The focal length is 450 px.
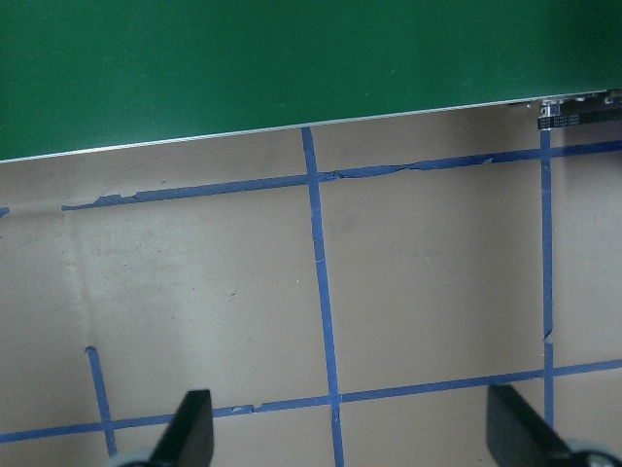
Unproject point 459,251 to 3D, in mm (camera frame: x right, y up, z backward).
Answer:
(152, -19, -469)

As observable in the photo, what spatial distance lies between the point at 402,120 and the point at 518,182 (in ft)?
0.444

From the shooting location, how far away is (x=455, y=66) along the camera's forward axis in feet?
1.208

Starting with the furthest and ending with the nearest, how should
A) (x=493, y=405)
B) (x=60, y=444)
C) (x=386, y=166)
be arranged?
(x=60, y=444)
(x=386, y=166)
(x=493, y=405)

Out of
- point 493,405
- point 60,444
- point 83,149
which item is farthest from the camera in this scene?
point 60,444

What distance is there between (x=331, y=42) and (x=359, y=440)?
1.338 feet

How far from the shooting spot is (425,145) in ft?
1.475

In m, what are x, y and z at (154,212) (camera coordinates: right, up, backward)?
(-0.158, 0.021, -0.449)

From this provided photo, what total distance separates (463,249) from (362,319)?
0.420 feet

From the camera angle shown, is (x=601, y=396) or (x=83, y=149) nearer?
(x=83, y=149)

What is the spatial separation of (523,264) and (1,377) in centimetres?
56.0

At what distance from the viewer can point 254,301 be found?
469 mm

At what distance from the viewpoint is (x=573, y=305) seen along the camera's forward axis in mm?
485

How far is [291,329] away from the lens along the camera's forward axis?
47.6cm

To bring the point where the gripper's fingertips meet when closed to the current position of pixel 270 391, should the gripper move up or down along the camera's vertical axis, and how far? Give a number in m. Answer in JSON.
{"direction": "down", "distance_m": 0.112}

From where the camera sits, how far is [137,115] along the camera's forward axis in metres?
0.364

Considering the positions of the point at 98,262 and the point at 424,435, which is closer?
the point at 98,262

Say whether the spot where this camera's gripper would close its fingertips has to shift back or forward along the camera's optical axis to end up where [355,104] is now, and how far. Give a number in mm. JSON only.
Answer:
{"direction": "forward", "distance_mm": 209}

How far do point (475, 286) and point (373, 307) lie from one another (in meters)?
0.110

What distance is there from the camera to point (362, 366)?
1.595ft

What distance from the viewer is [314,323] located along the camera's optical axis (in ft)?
1.561

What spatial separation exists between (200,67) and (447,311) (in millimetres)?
338

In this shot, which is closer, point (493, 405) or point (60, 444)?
point (493, 405)

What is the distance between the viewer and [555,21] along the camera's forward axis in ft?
1.201

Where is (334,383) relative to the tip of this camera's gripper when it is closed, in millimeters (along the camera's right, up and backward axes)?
(12, -104, -328)

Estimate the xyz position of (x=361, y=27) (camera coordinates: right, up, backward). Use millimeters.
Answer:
(38, 165, -361)

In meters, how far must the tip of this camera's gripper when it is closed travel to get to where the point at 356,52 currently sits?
0.289
